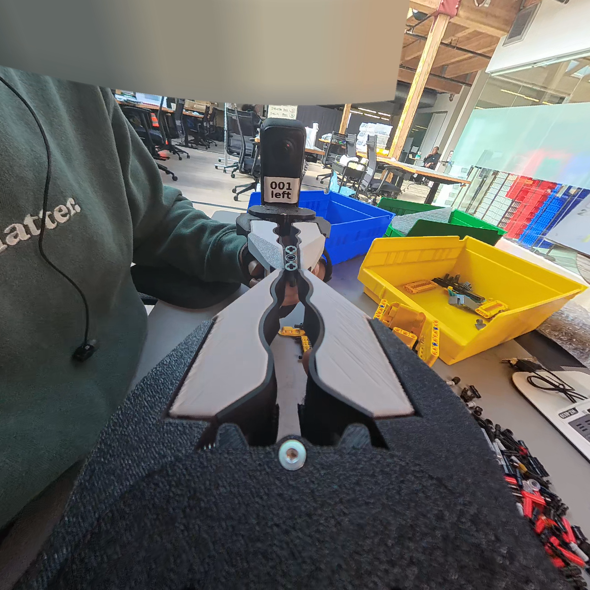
In this picture, how far from the camera is the grey three-hole beam at (291, 257) (millimeters)? Roughly 154 millimeters
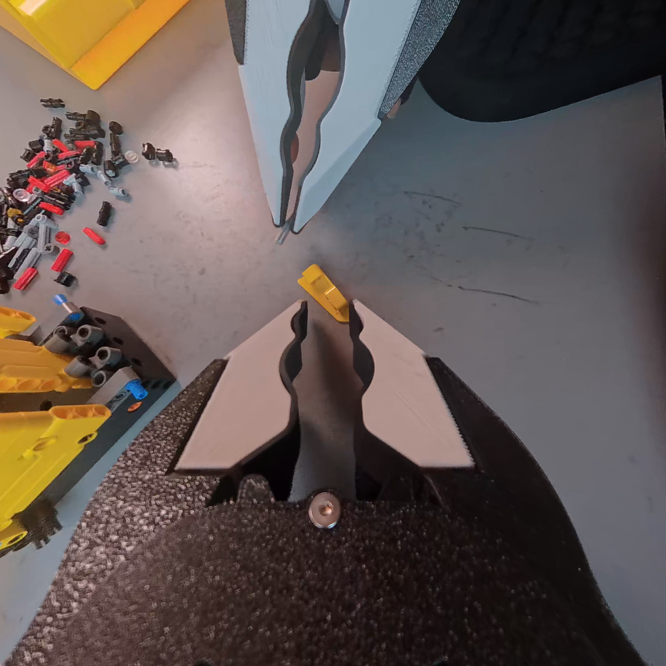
In this picture, how far from the camera is the spot at (562, 85) (millimeters)? Roughly 161 millimeters
